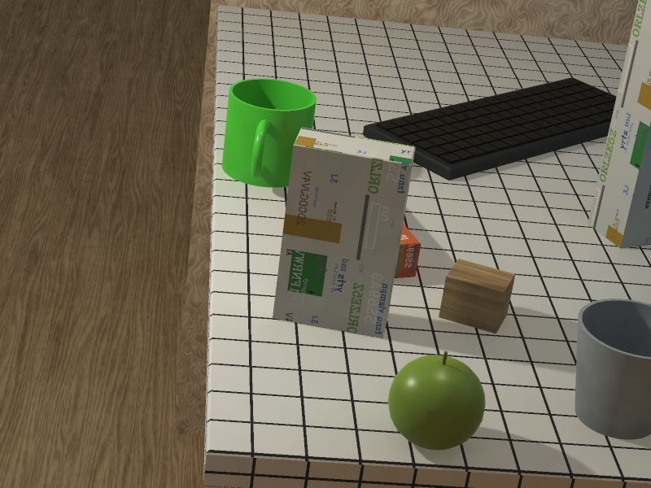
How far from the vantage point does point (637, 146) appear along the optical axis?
4.341 ft

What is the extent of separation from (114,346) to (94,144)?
860 mm

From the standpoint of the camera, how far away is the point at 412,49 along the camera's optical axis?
71.84 inches

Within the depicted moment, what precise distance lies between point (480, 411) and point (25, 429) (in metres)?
1.301

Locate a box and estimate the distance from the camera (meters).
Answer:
[342, 231], 1.117 meters

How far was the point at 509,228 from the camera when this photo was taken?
4.500 feet

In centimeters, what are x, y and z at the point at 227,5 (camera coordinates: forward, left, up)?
(189.3, 13.1, 31.8)

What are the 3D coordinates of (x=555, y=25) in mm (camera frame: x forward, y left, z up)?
(1933, -313, 298)

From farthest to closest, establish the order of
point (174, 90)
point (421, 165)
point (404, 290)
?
point (174, 90)
point (421, 165)
point (404, 290)

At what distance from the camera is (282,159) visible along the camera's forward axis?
138.0cm

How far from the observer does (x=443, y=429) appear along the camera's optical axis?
3.238ft

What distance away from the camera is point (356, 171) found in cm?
109.3

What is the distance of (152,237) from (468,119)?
1314mm

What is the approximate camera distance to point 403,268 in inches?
49.14

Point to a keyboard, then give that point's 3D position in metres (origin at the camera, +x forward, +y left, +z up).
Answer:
(501, 127), at (1.566, -0.194, 0.129)

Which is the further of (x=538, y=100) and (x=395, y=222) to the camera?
(x=538, y=100)

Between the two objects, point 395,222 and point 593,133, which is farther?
point 593,133

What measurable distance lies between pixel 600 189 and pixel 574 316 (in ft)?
0.650

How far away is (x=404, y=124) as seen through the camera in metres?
1.538
